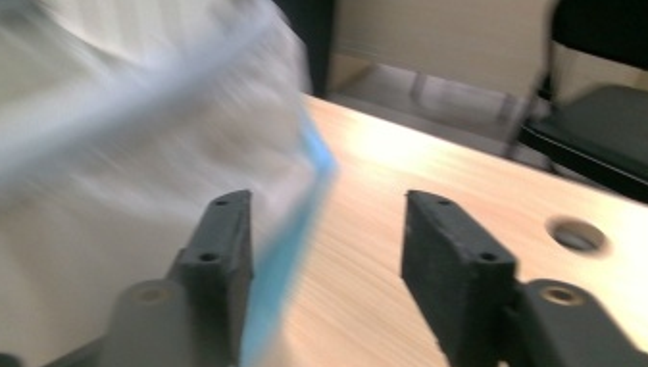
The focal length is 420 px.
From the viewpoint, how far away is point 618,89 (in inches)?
47.77

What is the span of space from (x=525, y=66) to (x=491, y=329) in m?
1.631

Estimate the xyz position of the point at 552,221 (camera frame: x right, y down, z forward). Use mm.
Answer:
(229, 39, 436)

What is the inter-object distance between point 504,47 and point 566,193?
3.940ft

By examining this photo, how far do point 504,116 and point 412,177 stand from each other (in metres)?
1.649

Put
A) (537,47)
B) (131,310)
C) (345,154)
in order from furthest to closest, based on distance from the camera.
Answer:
1. (537,47)
2. (345,154)
3. (131,310)

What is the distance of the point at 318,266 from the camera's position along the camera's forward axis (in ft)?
1.265

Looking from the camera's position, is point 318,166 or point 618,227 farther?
point 618,227

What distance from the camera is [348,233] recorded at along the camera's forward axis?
420mm

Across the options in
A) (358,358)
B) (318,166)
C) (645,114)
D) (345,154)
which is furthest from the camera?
(645,114)

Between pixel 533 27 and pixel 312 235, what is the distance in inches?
53.07

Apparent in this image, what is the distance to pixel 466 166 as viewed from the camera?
1.680 feet

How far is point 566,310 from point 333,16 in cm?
145.6

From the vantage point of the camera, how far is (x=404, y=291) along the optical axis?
0.363m

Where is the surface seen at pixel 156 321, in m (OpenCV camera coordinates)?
(-0.025, 0.020, 0.059)

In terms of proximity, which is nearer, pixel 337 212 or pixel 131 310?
pixel 131 310

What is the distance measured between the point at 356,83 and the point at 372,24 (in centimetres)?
51.7

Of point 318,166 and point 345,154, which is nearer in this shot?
point 318,166

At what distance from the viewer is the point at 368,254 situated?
1.300 feet

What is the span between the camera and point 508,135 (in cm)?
182.4

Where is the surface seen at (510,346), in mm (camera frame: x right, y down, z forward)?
(32, 28, 73)

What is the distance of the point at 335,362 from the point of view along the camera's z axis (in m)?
0.310

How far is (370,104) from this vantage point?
2.056 metres
